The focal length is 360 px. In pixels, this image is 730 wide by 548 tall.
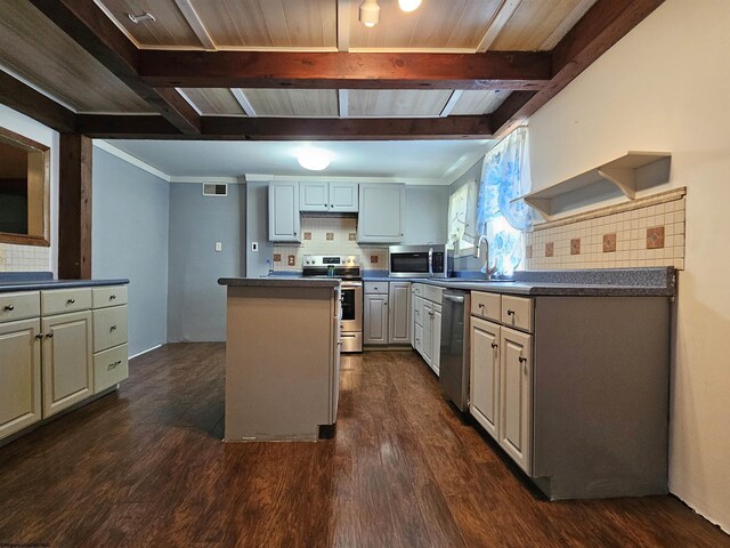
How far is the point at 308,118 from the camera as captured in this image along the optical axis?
2982 millimetres

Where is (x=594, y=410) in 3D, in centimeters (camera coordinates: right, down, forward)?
(96, 57, 150)

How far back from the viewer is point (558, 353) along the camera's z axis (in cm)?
150

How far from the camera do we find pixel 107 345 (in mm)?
2711

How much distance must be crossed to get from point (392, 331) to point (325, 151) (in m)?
2.19

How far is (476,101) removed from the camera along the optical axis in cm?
269

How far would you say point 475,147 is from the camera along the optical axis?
3578 mm

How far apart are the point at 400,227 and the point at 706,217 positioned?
3.42 meters

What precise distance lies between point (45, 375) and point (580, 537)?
9.26 ft

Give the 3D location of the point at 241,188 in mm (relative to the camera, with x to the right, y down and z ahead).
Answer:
(-1689, -1159, 4906)

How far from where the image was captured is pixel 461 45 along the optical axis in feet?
6.68

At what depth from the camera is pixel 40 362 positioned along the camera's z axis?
6.93 feet

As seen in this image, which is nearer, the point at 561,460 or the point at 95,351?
the point at 561,460

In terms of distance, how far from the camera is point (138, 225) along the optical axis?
164 inches

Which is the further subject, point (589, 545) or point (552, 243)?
point (552, 243)

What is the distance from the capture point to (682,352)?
148 centimetres

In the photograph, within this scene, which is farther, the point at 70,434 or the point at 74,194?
the point at 74,194

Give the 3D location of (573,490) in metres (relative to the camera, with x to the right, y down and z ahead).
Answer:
(0.87, 0.91, 1.51)

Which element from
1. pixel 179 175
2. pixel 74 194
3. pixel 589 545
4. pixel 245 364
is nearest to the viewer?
pixel 589 545

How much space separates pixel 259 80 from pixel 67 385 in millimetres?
2262

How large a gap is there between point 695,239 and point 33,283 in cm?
336

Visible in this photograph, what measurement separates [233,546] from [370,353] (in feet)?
10.1

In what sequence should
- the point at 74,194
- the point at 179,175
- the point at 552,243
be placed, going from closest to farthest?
the point at 552,243
the point at 74,194
the point at 179,175
